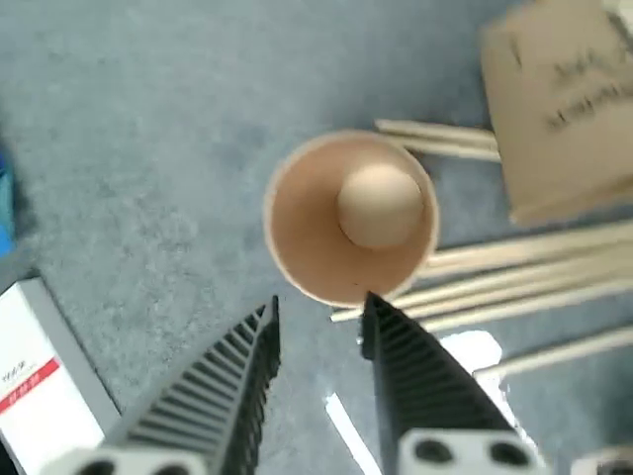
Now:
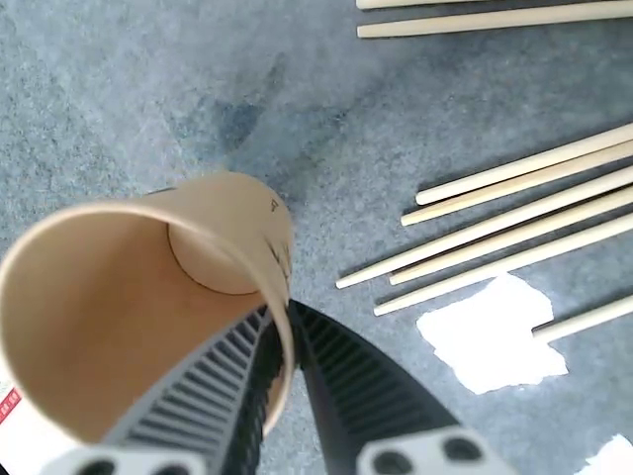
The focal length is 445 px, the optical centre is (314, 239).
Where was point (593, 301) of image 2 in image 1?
[516, 353]
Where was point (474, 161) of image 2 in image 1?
[442, 241]
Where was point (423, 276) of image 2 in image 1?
hidden
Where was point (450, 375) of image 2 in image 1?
hidden
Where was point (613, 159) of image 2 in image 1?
[537, 254]
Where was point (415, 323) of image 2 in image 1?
hidden
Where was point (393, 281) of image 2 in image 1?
hidden
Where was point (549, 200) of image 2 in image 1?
[491, 276]
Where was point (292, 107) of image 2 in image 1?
hidden
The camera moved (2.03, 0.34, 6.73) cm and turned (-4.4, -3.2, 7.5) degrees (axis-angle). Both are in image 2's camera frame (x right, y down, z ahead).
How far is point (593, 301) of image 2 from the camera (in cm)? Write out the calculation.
Same point in image 1: (516, 353)
Lens distortion: small
Without the rotation = (516, 353) rotated by (4.4, 3.2, -7.5) degrees = (555, 291)
Parallax in x = 555 − 593 = -38 px
Pixels from centre = 555 − 314 = 241 px
Depth = (focal length × move right − pixels from centre × move ahead) ÷ parallax = (445 × 2.03 − 241 × 6.73) ÷ (-38) = (903.35 − 1621.93) ÷ (-38) = -718.58 ÷ (-38) = 18.9 cm
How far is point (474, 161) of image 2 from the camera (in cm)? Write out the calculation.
Same point in image 1: (442, 241)
Lens distortion: small
Without the rotation = (442, 241) rotated by (4.4, 3.2, -7.5) degrees = (467, 188)
Parallax in y = 188 − 161 = 27 px
Pixels from centre = 188 − 239 = -51 px
Depth = (focal length × move down − pixels from centre × move ahead) ÷ parallax = (445 × 0.34 − (-51) × 6.73) ÷ 27 = (151.3 − (-343.23)) ÷ 27 = 494.53 ÷ 27 = 18.3 cm
